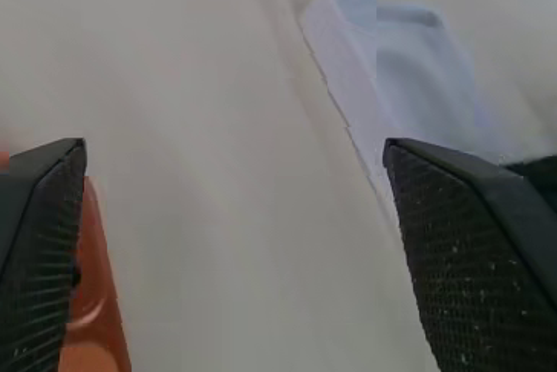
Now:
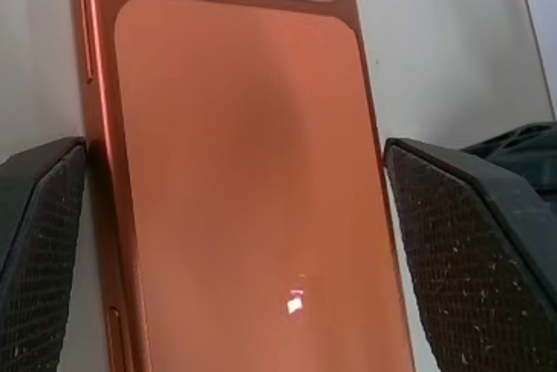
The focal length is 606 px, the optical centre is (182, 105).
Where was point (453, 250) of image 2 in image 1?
on the gripper
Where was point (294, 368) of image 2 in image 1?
out of view
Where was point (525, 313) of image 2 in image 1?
on the gripper
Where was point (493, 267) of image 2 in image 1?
on the gripper
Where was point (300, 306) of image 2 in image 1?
out of view
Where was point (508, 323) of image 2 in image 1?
on the gripper
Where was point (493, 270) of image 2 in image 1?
on the gripper
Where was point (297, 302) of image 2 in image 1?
out of view
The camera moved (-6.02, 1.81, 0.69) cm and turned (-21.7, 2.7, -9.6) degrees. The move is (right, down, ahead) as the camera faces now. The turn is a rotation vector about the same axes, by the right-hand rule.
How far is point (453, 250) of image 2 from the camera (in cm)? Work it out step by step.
Same point in image 1: it moves with the camera, so can't triangulate
Depth by eye ~ 8.0 cm
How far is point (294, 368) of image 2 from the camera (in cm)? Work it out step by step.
Same point in image 1: out of view, so can't triangulate
Depth by eye ~ 11.2 cm
